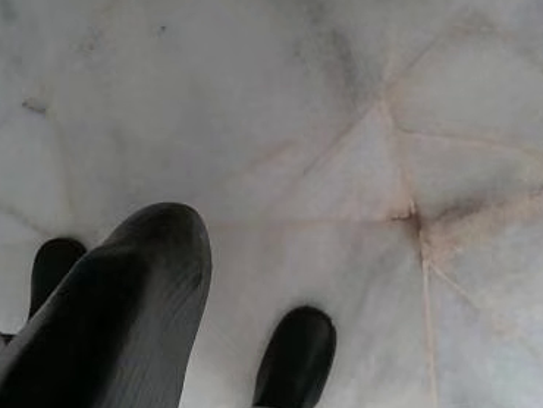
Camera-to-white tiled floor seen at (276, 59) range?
It's roughly 676 millimetres from the lens.
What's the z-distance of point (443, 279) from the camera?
Around 636 millimetres.
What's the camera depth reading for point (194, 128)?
It's about 683 millimetres away.
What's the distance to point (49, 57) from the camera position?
It's about 711 millimetres away.
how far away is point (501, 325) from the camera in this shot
It's about 625 millimetres away.
